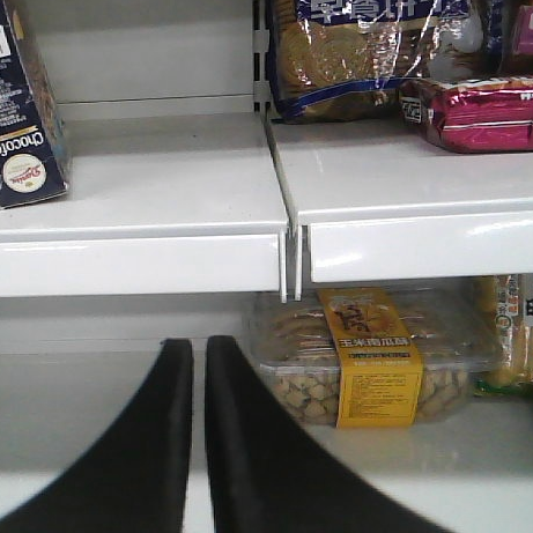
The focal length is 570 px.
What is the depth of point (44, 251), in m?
0.293
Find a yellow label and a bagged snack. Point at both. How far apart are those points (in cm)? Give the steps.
Yellow label: pixel (382, 364), depth: about 52.0 cm
Bagged snack: pixel (508, 113), depth: about 33.8 cm
Difference across the image: about 18.9 cm
Depth difference = 52.0 - 33.8 = 18.2 cm
Straight-line distance = sqrt(difference across the image^2 + depth difference^2) = sqrt(18.9^2 + 18.2^2) = 26.2 cm
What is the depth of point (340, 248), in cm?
27.1
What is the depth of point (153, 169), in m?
0.407
